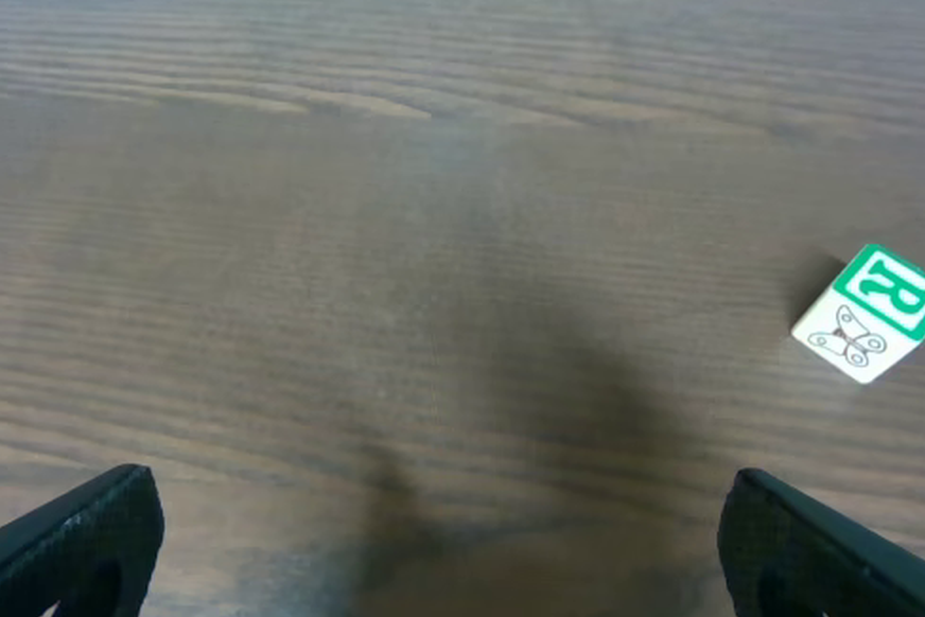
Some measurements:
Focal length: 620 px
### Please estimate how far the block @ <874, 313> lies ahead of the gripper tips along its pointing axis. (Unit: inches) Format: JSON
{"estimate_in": 4.0}

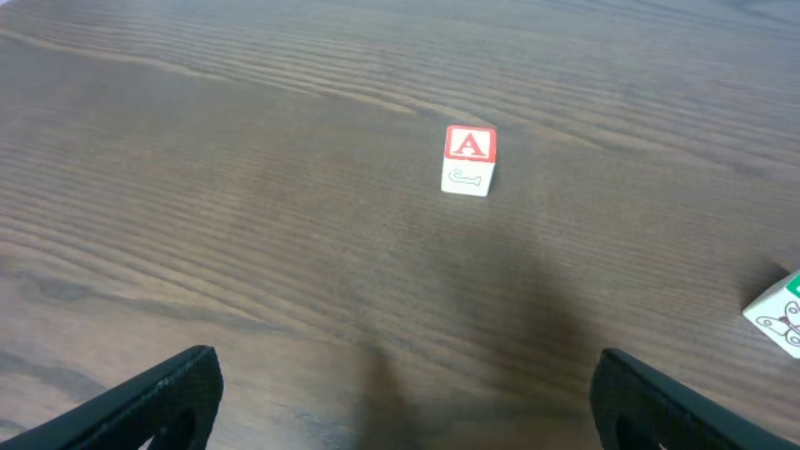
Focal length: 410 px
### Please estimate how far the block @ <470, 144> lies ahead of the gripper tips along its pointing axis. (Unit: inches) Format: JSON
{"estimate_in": 6.6}

